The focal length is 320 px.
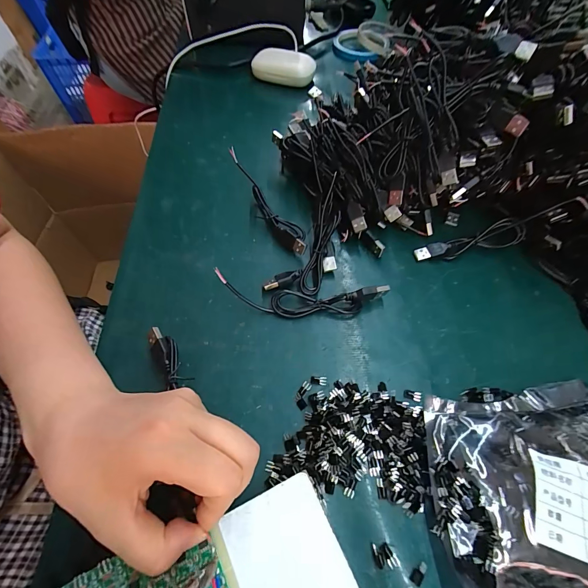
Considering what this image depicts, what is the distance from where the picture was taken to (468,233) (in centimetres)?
31.9

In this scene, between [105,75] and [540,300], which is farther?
[105,75]

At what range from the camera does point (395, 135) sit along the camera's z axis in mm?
307

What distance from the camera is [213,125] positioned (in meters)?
0.45

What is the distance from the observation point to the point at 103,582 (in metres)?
0.16

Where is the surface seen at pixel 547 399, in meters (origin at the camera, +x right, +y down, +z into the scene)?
(0.184, 0.077, 0.237)

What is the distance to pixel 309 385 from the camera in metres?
0.25

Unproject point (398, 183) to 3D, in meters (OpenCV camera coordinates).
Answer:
(0.095, -0.100, 0.294)

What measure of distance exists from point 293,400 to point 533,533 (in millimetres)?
154

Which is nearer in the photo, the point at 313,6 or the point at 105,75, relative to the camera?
the point at 313,6

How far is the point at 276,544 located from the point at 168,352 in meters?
0.14

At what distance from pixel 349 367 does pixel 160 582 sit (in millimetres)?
170

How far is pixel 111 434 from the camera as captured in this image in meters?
0.16

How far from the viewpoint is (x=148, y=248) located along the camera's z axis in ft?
1.05

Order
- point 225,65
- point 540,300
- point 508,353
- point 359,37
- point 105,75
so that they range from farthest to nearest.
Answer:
point 105,75 → point 359,37 → point 225,65 → point 540,300 → point 508,353

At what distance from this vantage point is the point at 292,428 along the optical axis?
0.23 m

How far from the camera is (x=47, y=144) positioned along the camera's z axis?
0.78 m

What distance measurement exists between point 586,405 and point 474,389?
0.07 metres

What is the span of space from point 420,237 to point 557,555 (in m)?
0.25

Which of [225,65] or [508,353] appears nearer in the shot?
[508,353]

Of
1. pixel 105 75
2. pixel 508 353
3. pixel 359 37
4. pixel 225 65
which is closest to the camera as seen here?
pixel 508 353

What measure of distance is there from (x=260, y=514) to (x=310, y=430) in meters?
0.06

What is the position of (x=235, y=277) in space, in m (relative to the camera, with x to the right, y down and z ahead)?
(-0.054, -0.015, 0.300)
